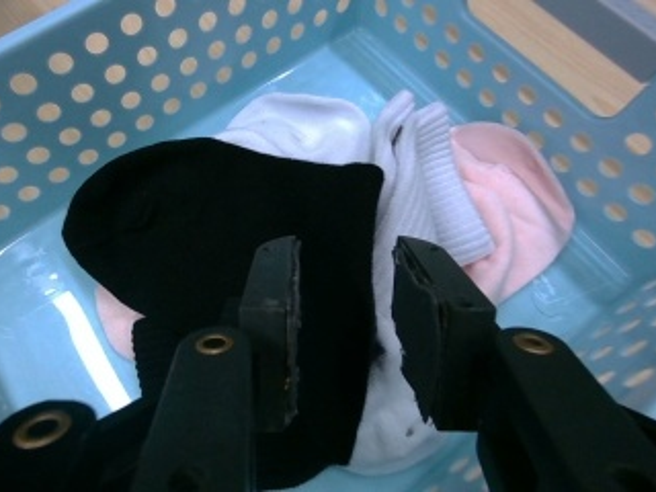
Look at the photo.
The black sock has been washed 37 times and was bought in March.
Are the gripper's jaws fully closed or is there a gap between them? The jaws are open, with a gap between them.
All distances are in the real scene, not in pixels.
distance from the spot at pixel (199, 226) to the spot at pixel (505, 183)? 134 mm.
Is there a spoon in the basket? No, there is no spoon in the basket.
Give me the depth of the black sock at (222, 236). 184 mm.
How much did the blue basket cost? I can't tell the basket's price from the photo.
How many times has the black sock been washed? The black sock has been washed 37 times.
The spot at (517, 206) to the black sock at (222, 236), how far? 127 mm.
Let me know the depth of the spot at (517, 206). 196 mm.
